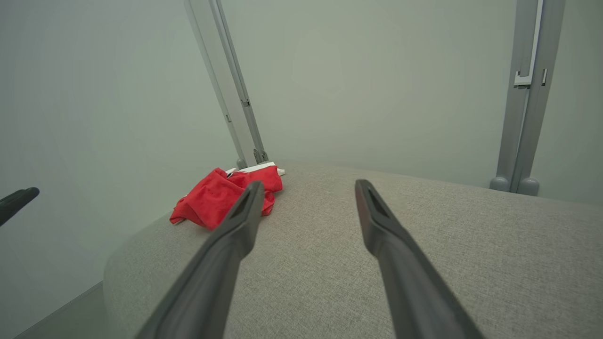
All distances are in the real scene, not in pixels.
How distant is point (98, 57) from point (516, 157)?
1.131 m

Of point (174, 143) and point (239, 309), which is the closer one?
point (239, 309)

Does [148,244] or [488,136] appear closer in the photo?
[148,244]

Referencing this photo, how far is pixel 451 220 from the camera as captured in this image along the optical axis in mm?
298

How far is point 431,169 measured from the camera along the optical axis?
0.654m

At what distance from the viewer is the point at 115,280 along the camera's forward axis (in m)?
0.363

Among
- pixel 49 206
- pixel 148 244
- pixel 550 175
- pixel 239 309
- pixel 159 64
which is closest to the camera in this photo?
pixel 239 309

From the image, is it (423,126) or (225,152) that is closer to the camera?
(423,126)

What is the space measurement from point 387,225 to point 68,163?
0.877m

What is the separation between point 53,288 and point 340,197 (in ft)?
2.802

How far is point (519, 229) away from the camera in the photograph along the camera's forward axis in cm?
26.5

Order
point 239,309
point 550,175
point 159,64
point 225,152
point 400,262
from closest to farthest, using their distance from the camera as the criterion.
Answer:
point 400,262 < point 239,309 < point 550,175 < point 159,64 < point 225,152

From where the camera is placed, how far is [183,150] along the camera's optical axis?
2.772 ft

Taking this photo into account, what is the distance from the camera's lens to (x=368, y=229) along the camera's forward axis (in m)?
0.088

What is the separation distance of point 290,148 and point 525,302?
2.746 ft

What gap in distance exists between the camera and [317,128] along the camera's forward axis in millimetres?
836

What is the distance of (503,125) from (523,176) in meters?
0.137

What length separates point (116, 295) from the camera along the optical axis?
0.330 m

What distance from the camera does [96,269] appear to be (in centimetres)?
68.4

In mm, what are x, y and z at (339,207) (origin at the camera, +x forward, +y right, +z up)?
(369, 61, -63)

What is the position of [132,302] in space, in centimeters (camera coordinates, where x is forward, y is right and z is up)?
(30.7, -23.3, -18.5)

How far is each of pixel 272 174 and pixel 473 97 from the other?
487 mm

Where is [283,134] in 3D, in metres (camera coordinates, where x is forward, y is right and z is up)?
(0.959, -0.075, 0.138)
